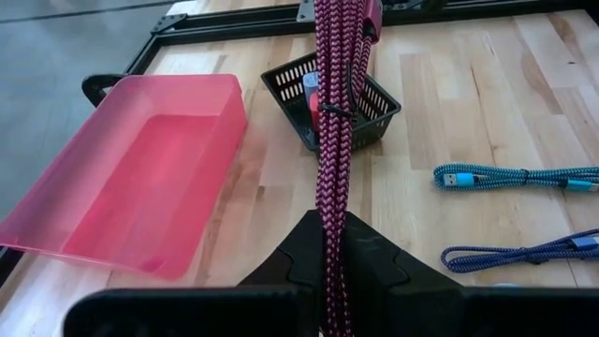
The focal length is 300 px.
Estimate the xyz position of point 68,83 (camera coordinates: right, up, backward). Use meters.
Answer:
(-1.680, 0.630, -2.157)

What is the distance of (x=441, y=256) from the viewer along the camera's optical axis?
27.6 centimetres

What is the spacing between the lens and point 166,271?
0.920ft

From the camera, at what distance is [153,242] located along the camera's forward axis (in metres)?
0.337

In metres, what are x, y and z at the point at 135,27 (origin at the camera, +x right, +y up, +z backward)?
(-1.395, 1.200, -2.506)

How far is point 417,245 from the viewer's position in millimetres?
289

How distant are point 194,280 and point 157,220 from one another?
9.4 cm

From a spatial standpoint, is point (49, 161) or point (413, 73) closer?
point (413, 73)

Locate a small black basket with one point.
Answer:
(370,117)

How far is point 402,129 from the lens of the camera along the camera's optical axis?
376 mm

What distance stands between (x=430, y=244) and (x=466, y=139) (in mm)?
143

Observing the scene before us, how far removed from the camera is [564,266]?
257mm

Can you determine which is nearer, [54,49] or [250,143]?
[250,143]

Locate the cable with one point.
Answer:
[332, 140]

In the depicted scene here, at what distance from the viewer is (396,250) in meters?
0.075

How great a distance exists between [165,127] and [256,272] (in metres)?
0.442

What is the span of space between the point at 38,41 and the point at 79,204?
324.7 cm

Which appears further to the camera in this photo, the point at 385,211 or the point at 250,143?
the point at 250,143

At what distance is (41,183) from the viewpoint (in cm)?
33.1
